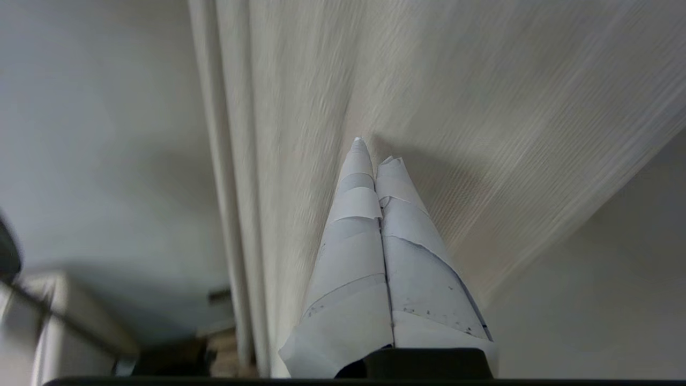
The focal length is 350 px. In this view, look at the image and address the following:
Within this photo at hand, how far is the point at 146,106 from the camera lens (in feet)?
1.786

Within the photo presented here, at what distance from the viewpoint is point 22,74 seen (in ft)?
1.494

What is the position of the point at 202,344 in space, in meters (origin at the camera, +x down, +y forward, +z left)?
(0.534, 1.255, 0.511)

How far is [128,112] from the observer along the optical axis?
0.541m

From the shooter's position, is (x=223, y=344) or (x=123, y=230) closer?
(x=123, y=230)

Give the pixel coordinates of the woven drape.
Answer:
(482, 107)

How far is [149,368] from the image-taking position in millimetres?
1163

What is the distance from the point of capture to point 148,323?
3.531 ft

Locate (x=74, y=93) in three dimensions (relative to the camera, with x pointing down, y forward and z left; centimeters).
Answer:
(-14.9, 49.3, 38.5)

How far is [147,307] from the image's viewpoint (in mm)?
1004

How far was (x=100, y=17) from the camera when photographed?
17.15 inches

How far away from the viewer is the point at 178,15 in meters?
0.462

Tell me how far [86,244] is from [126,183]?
20.5cm

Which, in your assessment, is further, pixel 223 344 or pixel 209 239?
pixel 223 344

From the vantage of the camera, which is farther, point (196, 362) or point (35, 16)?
point (196, 362)

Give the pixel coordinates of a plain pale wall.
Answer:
(96, 133)

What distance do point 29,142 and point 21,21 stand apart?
191 millimetres

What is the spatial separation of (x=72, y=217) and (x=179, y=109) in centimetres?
32.6

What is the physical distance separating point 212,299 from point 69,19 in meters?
0.864
